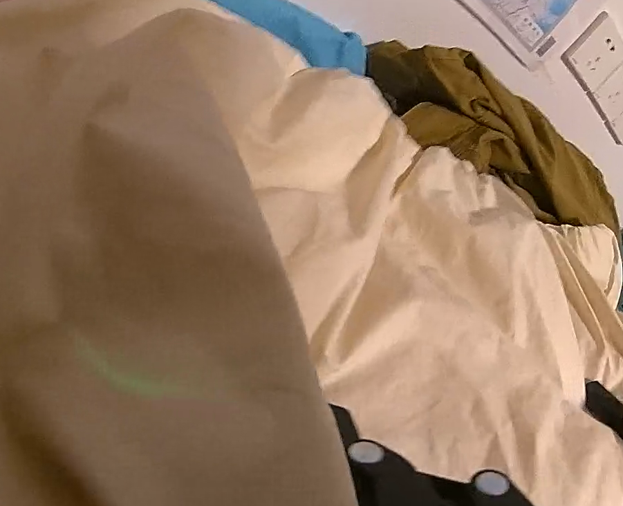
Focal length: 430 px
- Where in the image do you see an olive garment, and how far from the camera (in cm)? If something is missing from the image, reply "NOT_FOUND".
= (492,123), 32.4 centimetres
